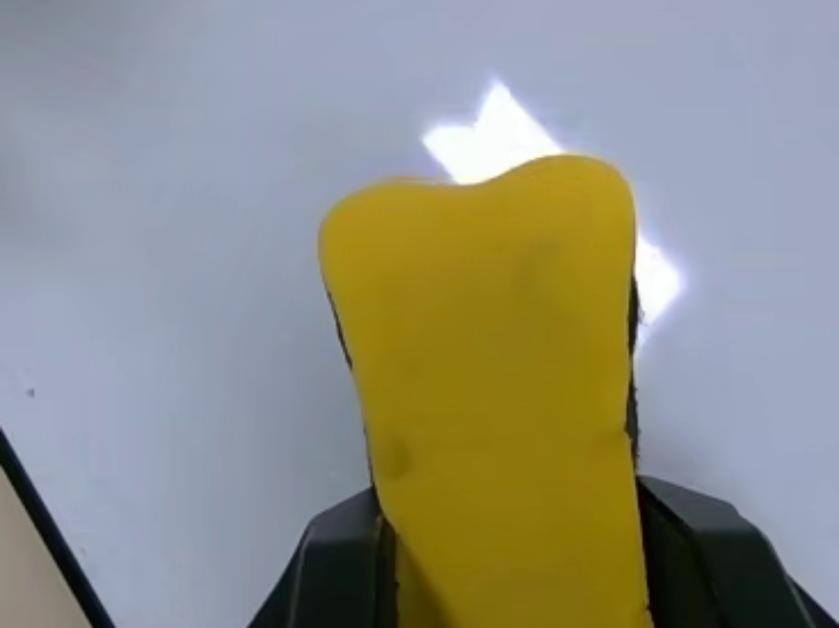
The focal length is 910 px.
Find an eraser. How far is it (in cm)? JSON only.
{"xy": [508, 480], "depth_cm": 8.7}
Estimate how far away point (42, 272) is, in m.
0.20
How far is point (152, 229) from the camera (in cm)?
19.2
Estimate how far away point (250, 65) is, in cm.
18.8
